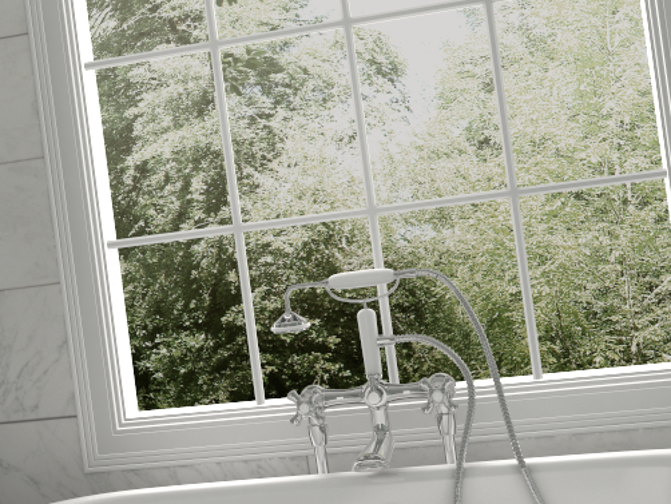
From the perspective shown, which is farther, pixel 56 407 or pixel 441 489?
pixel 56 407

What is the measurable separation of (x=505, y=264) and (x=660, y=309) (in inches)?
41.3

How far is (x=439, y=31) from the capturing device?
323 inches

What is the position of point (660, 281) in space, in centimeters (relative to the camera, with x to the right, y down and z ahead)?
(216, 19, 807)

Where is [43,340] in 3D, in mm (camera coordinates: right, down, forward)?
(-846, 256, 3397)

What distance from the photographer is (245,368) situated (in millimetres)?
8582

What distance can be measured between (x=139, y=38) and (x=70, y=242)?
5480 millimetres

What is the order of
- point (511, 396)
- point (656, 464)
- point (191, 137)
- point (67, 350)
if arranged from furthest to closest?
point (191, 137)
point (67, 350)
point (511, 396)
point (656, 464)

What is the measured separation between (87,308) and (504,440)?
1214mm

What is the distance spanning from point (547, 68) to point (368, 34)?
1.25 metres

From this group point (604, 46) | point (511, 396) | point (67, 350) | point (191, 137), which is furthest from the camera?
point (191, 137)

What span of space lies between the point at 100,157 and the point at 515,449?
4.70ft

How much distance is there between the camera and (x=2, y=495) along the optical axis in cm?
344

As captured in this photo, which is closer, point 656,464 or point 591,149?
point 656,464

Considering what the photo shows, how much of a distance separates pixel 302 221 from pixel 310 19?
5313 mm

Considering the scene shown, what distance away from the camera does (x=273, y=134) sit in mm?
8446

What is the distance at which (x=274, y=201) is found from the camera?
8.47m

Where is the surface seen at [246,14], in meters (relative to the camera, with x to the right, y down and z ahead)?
(-0.64, -1.71, 8.43)

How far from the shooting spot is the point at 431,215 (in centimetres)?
829

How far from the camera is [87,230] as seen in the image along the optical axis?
11.0 feet

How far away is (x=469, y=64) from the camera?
8184 millimetres

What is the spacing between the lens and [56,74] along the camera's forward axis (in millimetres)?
3343

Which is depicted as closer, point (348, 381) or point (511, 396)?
point (511, 396)
